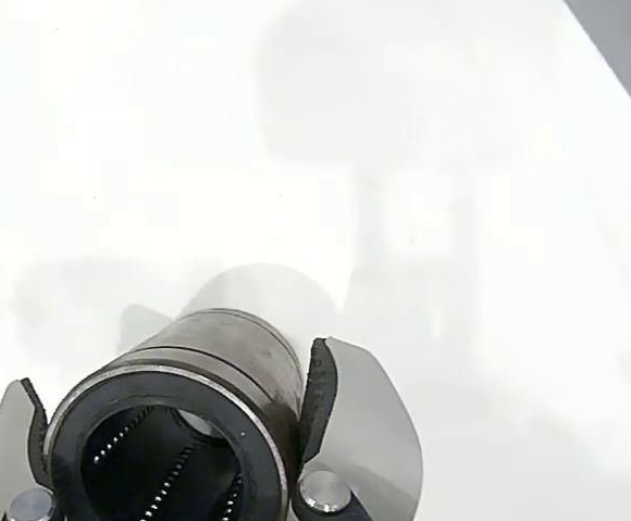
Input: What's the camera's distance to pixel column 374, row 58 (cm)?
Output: 15.5 centimetres.
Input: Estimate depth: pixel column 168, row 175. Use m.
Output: 0.159 metres.
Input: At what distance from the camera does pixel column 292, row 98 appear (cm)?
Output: 15.6 centimetres.
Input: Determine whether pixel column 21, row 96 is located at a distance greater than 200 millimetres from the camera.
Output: Nope.
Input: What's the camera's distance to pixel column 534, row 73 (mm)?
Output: 153 millimetres.
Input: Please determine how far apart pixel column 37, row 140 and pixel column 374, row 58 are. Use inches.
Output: 4.0 inches.
